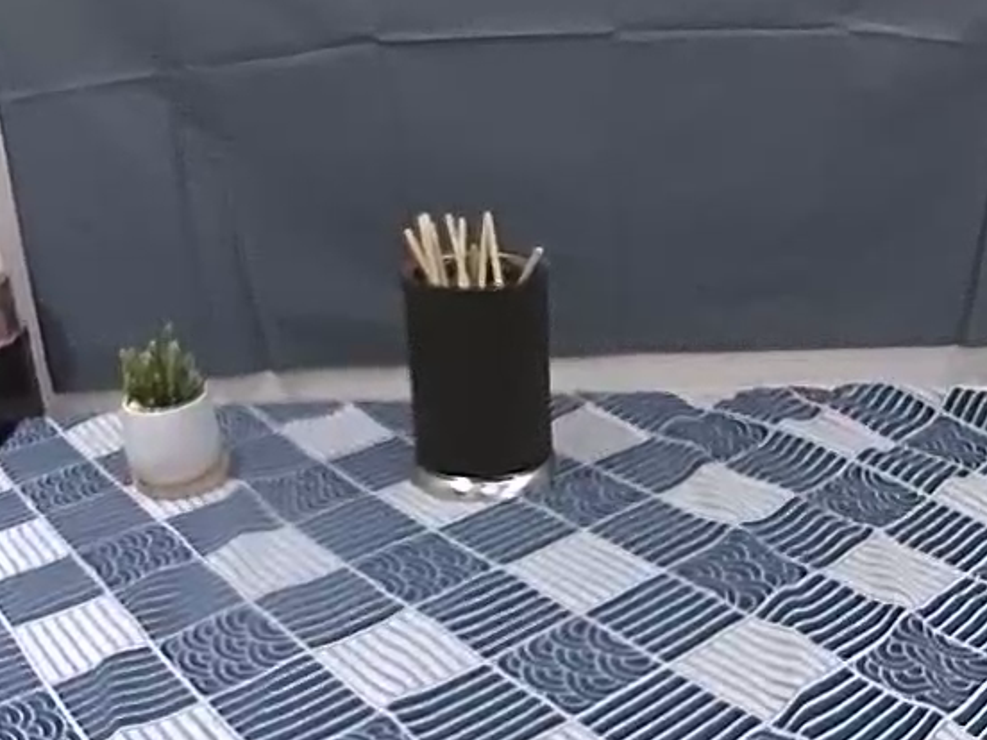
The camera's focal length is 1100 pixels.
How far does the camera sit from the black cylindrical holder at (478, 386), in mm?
787 millimetres
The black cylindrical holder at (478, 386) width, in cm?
10.0 centimetres
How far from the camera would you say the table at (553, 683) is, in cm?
61.5 centimetres
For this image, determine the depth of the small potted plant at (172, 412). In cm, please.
81.6 centimetres
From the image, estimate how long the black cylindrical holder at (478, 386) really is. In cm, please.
14.9 centimetres
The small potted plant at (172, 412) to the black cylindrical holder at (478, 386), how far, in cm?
23.3 centimetres
